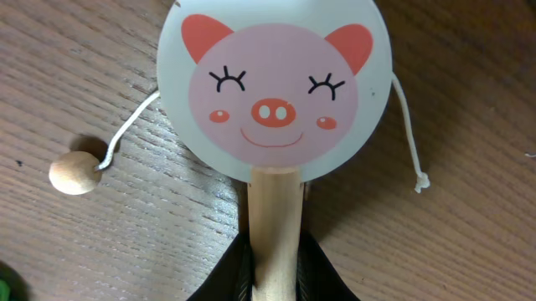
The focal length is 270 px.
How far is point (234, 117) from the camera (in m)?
0.062
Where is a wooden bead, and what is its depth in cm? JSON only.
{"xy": [75, 178], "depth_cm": 7.7}
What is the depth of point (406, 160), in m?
0.079
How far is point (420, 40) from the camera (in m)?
0.062
